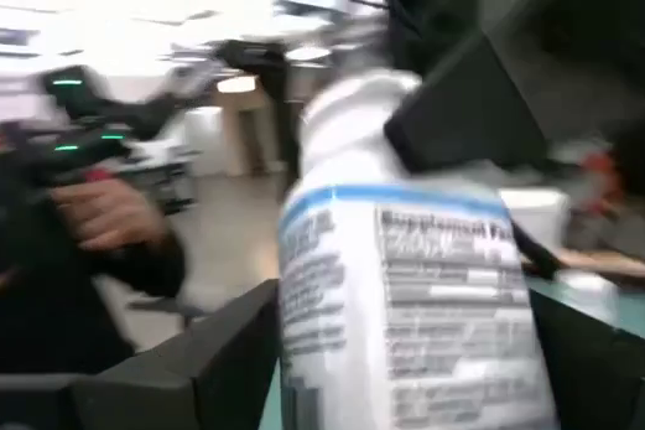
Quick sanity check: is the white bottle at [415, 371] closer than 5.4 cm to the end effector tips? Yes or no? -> yes
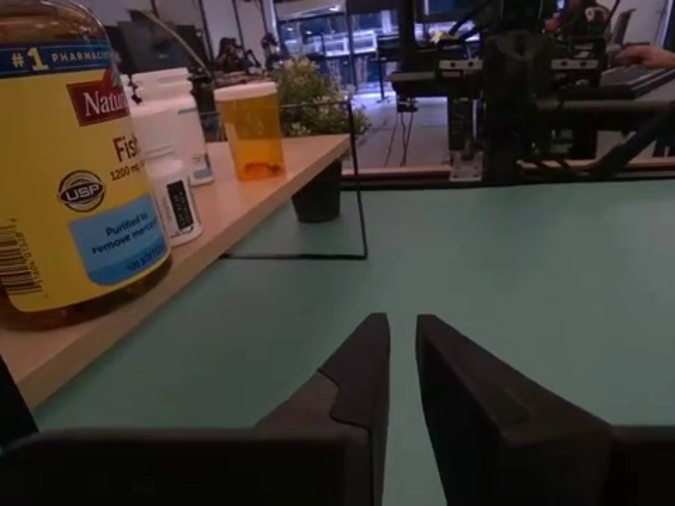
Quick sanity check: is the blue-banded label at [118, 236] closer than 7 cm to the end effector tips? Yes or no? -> no
